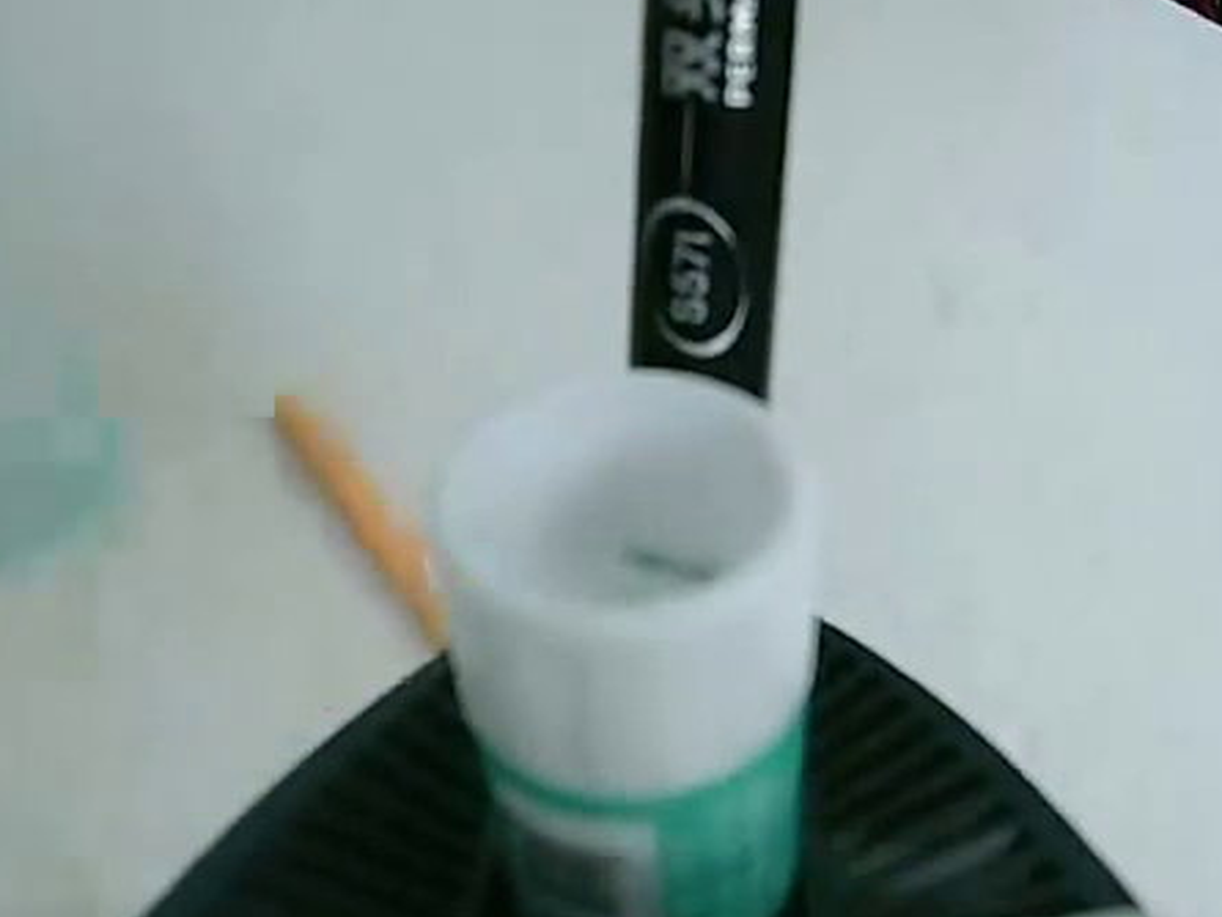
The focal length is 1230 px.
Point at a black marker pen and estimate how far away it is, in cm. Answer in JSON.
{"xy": [718, 37], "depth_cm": 9.9}
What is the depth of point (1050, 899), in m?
0.09
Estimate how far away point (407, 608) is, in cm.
30.9
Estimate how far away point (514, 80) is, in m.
0.35
